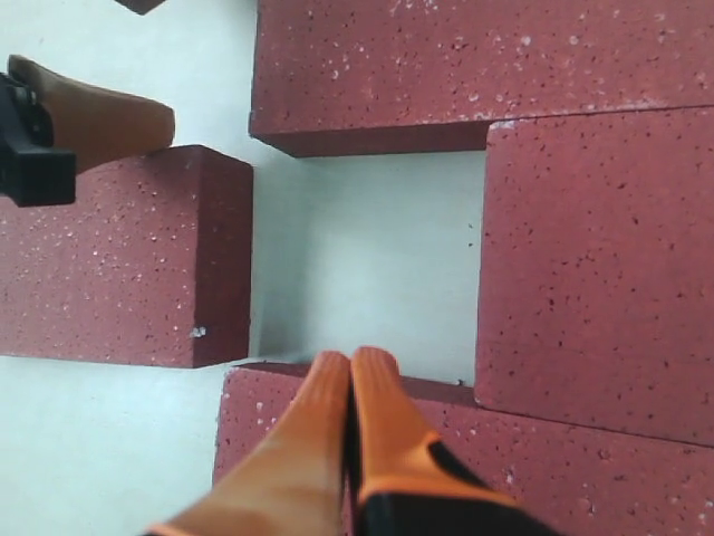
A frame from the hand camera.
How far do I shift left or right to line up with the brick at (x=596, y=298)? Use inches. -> 3.6 inches right, roughly.
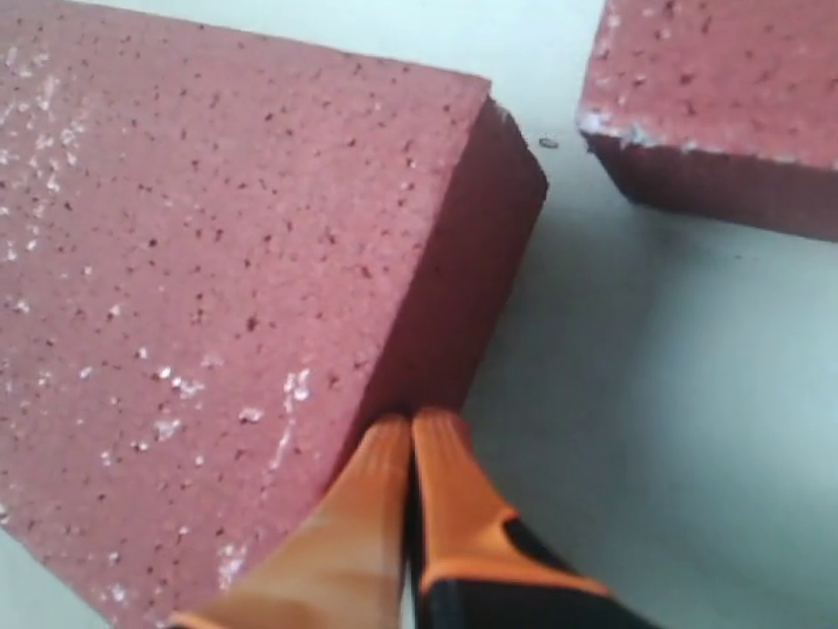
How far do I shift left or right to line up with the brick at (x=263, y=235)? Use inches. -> 1.1 inches left, roughly.
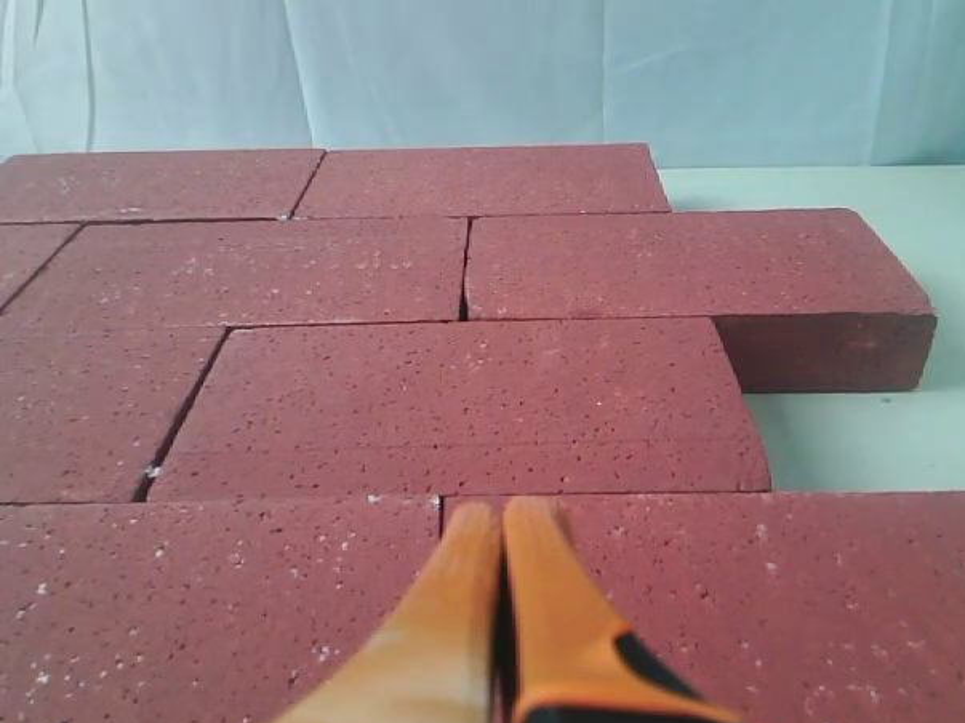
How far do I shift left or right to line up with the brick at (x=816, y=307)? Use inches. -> 6.2 inches right, roughly.
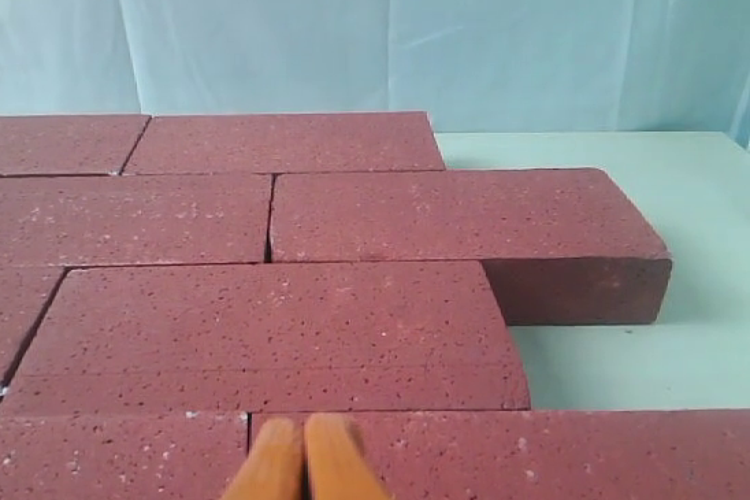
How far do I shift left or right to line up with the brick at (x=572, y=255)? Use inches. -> 6.1 inches right, roughly.
